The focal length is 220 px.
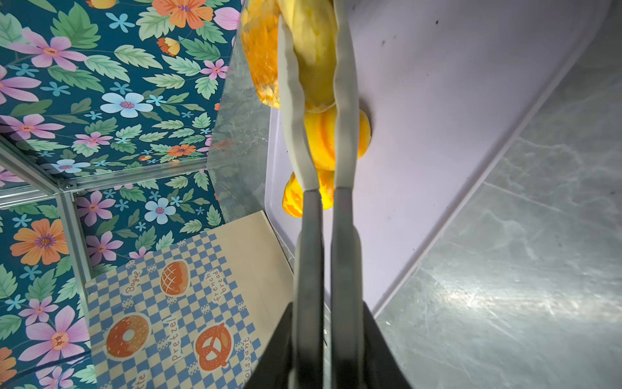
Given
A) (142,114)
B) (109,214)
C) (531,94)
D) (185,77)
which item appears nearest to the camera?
(531,94)

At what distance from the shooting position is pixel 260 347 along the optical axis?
341 millimetres

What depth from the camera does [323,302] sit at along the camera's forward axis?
76 mm

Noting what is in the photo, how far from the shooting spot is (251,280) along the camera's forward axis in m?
0.390

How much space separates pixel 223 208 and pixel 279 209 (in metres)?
0.458

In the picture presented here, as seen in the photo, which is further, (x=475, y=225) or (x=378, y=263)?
(x=378, y=263)

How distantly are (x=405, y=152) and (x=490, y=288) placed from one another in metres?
0.116

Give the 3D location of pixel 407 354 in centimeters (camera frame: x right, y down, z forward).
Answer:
(9.2, 17.6, 24.6)

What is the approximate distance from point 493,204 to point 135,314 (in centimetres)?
43.8

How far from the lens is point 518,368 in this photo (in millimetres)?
162

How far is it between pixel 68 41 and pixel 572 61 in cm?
58.5

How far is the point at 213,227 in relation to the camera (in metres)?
0.849

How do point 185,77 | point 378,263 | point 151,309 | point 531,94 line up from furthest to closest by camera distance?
point 185,77
point 151,309
point 378,263
point 531,94

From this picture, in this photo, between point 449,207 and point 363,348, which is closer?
point 363,348

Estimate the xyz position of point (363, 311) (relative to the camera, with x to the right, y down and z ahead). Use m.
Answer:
(0.013, 0.040, 0.076)

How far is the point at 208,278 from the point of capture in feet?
1.191

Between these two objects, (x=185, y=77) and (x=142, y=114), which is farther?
(x=142, y=114)

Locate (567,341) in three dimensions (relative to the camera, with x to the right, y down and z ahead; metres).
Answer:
(0.152, 0.091, 0.137)

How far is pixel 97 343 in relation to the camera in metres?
0.273

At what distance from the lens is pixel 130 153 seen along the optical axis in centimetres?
64.6

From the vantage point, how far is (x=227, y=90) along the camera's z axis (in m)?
0.475

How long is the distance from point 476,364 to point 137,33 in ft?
1.992

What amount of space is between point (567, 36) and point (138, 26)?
51.9cm
